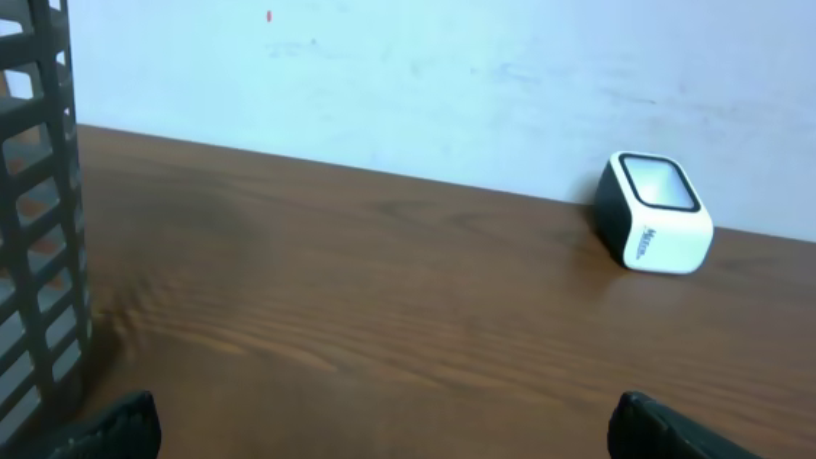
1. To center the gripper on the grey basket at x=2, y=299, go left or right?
Left.
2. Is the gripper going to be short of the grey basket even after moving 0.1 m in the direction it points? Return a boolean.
False
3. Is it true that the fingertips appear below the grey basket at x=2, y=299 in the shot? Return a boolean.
True.
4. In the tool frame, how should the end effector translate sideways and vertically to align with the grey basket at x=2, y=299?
Left by 0.146 m and down by 0.024 m.
